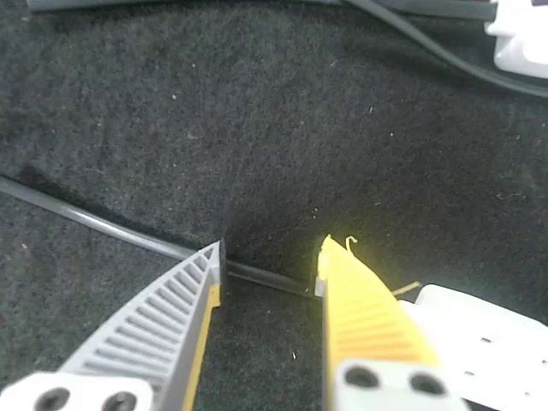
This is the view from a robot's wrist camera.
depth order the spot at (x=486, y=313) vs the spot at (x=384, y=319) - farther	spot at (x=486, y=313)
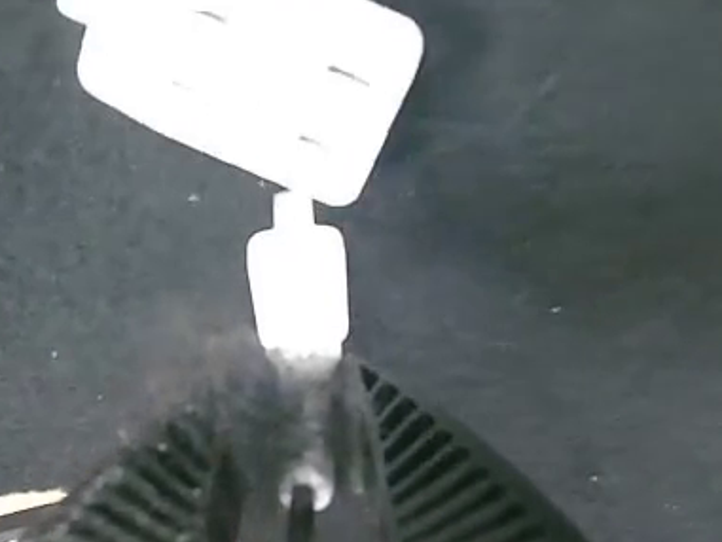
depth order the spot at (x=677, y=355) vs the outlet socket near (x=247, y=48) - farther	spot at (x=677, y=355)
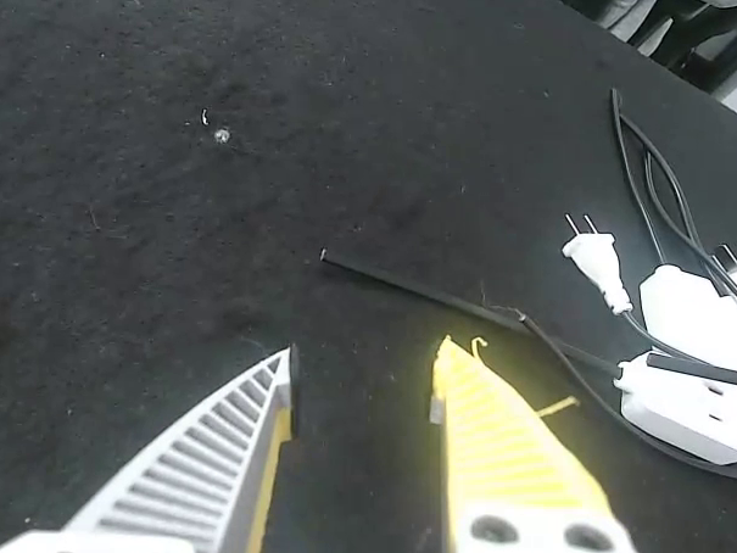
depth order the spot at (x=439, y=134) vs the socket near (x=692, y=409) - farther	spot at (x=439, y=134)
